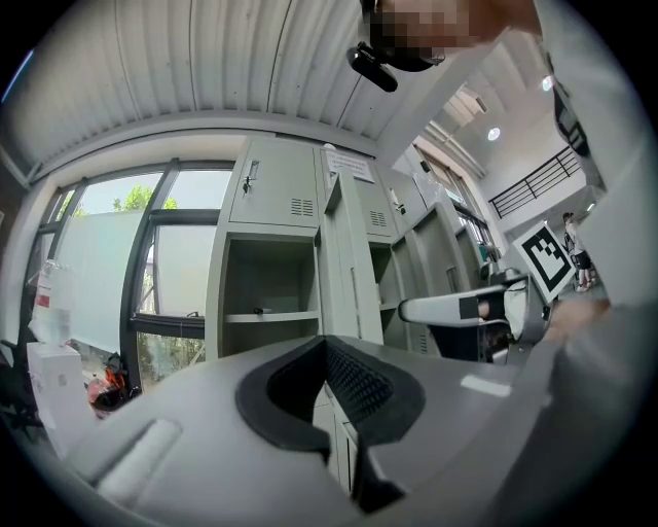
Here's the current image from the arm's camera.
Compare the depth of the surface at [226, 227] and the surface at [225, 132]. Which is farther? surface at [225, 132]
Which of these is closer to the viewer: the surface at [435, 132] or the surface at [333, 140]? surface at [333, 140]
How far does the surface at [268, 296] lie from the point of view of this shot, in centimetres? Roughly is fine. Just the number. 69
